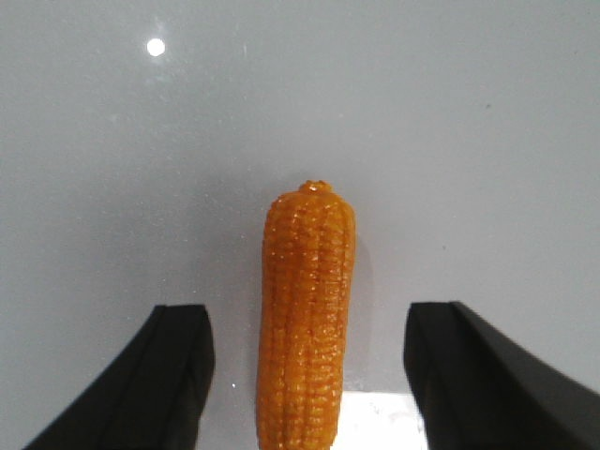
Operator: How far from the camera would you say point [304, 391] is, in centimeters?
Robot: The depth is 19.6 cm.
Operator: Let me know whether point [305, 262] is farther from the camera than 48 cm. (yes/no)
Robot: no
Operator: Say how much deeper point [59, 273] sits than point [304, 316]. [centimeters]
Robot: 4.3 cm, approximately.
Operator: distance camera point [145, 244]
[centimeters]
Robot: 24.4 cm, roughly.
